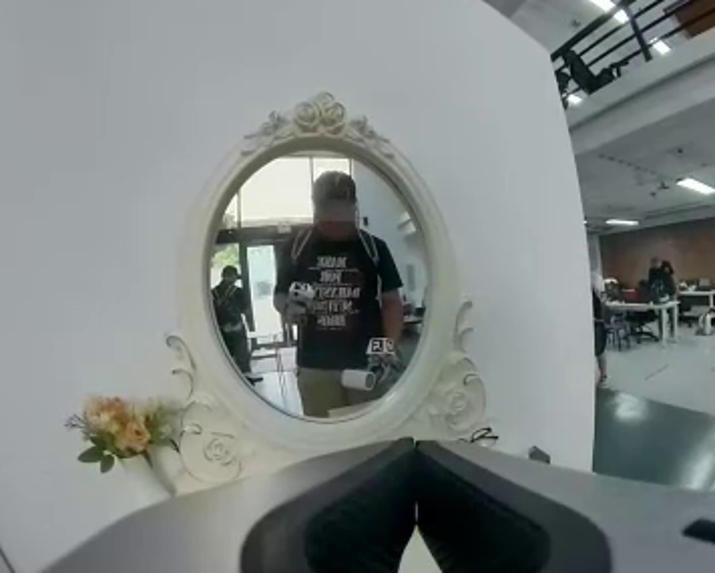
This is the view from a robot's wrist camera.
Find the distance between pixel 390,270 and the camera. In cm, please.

It's about 63.6 centimetres away.

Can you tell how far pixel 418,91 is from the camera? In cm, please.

Depth: 63.5 centimetres.

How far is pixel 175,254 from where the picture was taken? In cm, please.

51.8 centimetres.

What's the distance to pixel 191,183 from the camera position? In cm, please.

Approximately 52.4 centimetres.

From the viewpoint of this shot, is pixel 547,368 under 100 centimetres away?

yes

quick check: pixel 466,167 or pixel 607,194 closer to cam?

Pixel 466,167, by the look of it.

